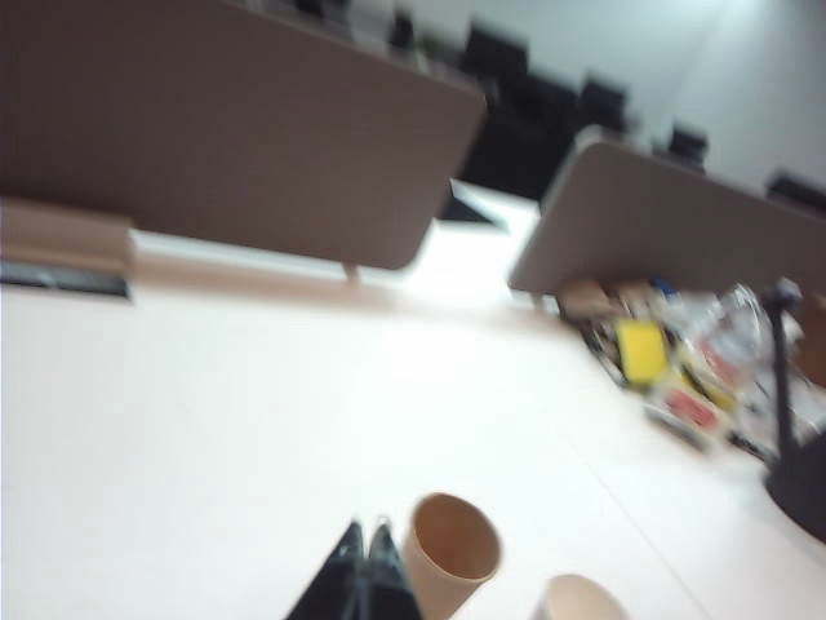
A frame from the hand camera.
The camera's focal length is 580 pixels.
Seen from the hand camera, aiming at the tan cup near [451, 552] calls for a shift down.
For the fingers to line up with the tan cup near [451, 552], the hand should shift 3 cm to the right.
Only counting the approach direction, the tan cup near [451, 552] is forward of the fingertip plane by 24 cm.
